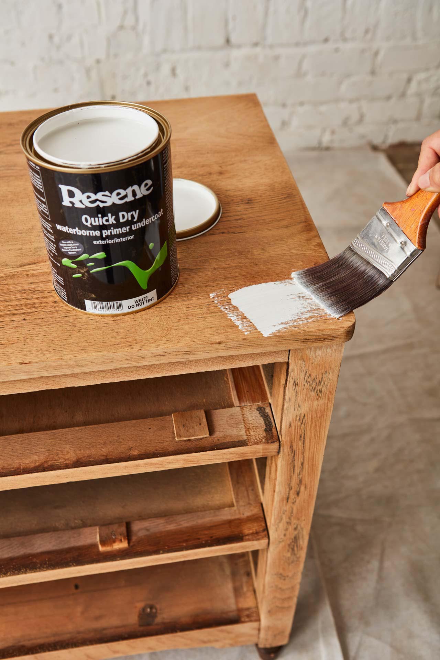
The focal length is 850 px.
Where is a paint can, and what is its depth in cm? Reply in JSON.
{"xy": [106, 204], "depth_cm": 60.4}
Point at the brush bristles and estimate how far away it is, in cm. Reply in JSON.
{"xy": [343, 282], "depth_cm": 68.6}
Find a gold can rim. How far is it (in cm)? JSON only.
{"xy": [103, 168], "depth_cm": 58.9}
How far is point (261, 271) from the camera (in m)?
0.717
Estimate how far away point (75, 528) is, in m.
0.849
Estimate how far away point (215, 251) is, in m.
0.743
